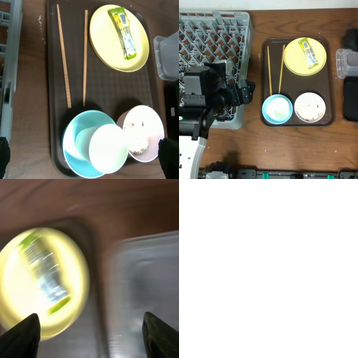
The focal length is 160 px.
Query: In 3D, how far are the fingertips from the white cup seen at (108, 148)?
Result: ~0.18 m
